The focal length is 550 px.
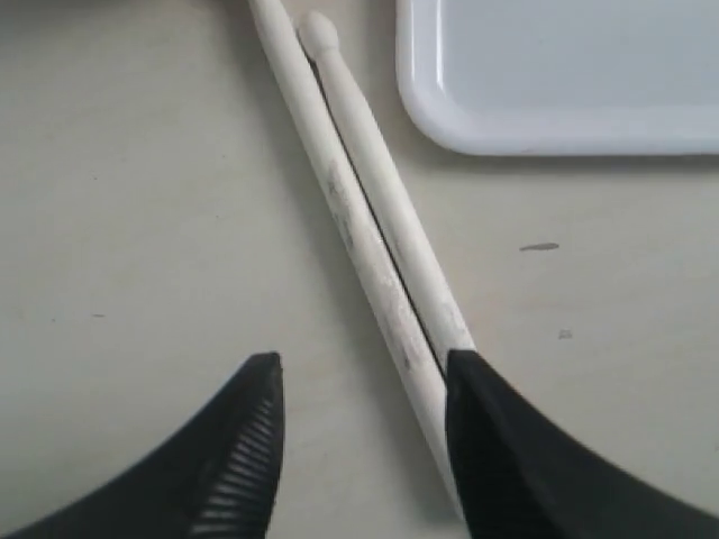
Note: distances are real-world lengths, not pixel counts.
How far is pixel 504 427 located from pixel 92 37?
209 mm

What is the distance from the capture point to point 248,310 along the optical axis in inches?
7.92

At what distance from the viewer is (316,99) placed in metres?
0.207

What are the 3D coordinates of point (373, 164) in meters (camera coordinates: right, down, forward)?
(0.006, -0.029, 0.203)

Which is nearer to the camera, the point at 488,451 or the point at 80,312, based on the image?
the point at 488,451

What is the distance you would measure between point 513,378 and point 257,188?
0.377 feet

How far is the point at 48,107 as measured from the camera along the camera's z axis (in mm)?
212

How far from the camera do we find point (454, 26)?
0.206 meters

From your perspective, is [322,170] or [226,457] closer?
[226,457]

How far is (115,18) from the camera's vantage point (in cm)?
21.5

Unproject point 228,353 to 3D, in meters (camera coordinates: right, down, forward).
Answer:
(-0.046, 0.039, 0.200)

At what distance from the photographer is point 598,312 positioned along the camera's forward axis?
195 mm

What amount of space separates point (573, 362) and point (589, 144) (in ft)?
0.254

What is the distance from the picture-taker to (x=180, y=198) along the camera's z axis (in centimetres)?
20.7

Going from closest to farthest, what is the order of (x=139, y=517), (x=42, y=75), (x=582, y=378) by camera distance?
(x=139, y=517) → (x=582, y=378) → (x=42, y=75)

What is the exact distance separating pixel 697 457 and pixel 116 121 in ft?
0.784

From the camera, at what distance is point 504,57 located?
0.205 meters
